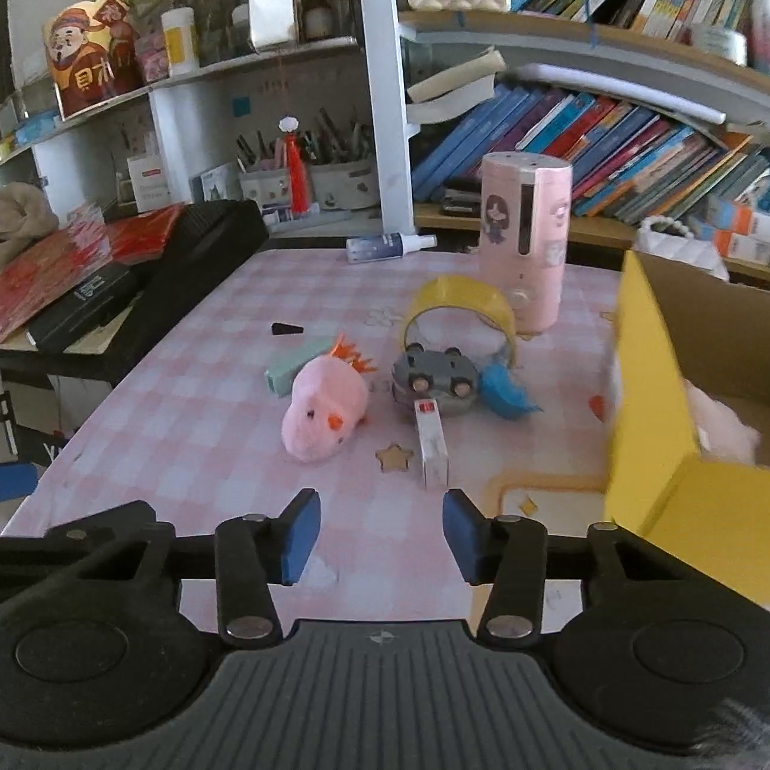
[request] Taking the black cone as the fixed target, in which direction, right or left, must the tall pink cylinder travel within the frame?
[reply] left
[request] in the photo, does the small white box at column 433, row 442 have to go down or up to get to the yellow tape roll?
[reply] up
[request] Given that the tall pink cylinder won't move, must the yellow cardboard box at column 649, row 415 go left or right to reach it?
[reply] left
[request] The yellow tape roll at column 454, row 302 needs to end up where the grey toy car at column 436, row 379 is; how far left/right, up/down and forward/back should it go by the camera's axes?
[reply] 15 millimeters to the left; 56 millimeters down; 8 millimeters back
